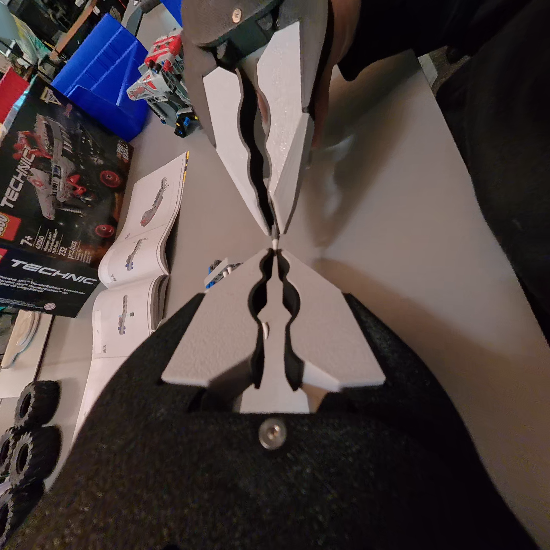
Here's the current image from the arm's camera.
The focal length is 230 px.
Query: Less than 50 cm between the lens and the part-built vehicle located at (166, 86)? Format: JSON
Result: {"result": true}
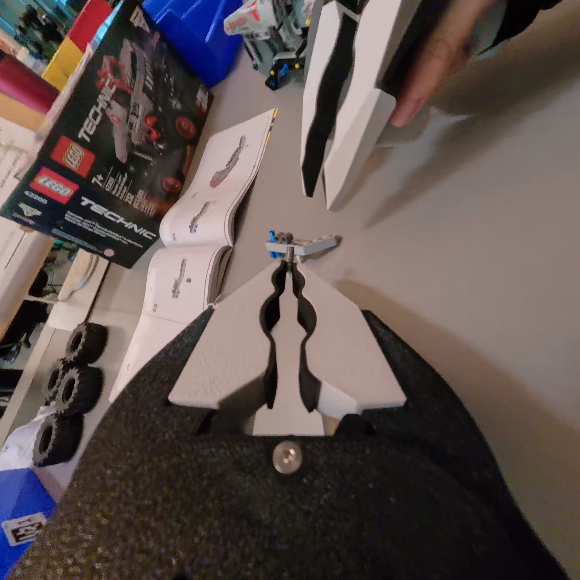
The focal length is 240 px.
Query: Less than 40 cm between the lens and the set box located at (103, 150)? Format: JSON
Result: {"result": true}
